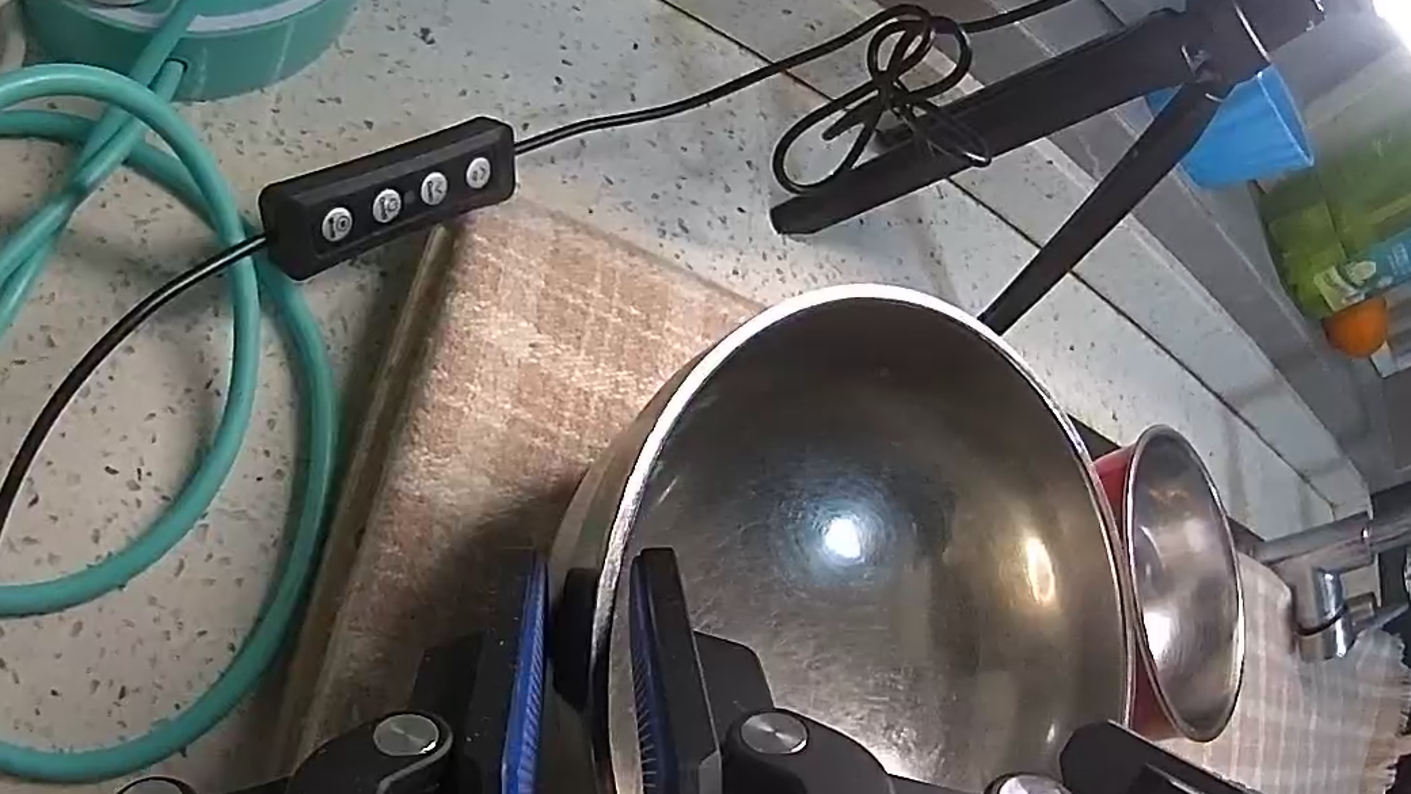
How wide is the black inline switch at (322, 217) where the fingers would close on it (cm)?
2.1 centimeters
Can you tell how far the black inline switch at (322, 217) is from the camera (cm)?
18.1 centimeters
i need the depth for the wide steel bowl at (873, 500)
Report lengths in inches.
7.1 inches
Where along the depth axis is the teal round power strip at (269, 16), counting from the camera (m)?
0.199 meters
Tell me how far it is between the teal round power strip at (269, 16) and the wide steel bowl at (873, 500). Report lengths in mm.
196 millimeters
